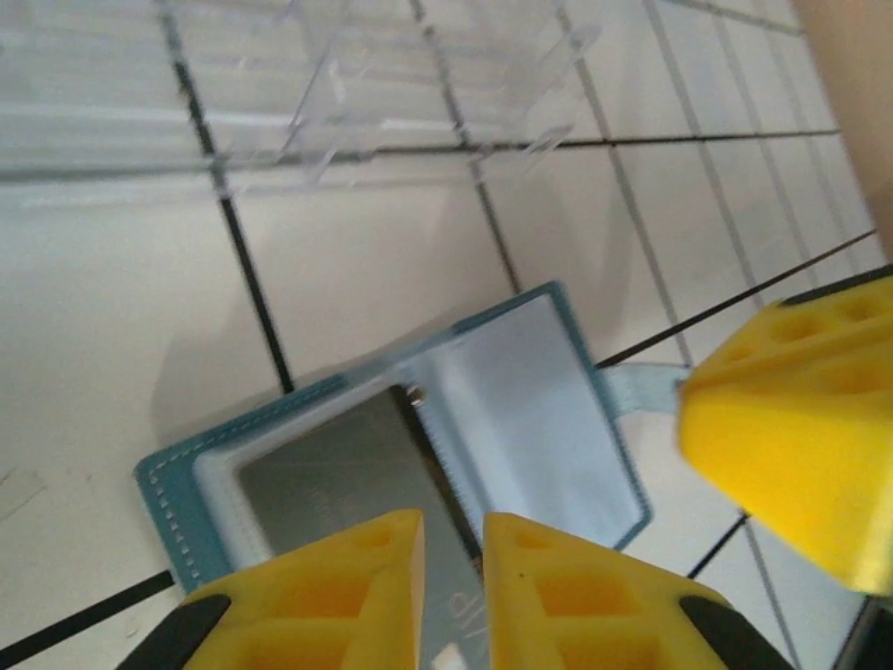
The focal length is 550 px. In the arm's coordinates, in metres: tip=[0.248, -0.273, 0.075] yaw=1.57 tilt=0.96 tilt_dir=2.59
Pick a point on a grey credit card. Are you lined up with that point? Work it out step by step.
Grey credit card: pixel (328, 476)
Where the gripper would land if lowered vertically: (314, 530)
Offset right in the picture ≈ 0.003 m
Offset up in the picture ≈ 0.014 m
Picture right, in the arm's axes = (cos(yaw), sin(yaw)) = (cos(1.57), sin(1.57)) = (0.001, 1.000)
Picture up, in the arm's axes = (-sin(yaw), cos(yaw)) = (-1.000, 0.001)
Move = offset right × picture right + offset up × picture up = 0.003 × (0.001, 1.000) + 0.014 × (-1.000, 0.001) = (-0.014, 0.003) m
New position = tip + move = (0.248, -0.273) + (-0.014, 0.003) = (0.234, -0.270) m
Length of the move = √((-0.014)² + 0.003²) = 0.014 m
Lined up (within 0.02 m)? 0.014 < 0.02, so yes
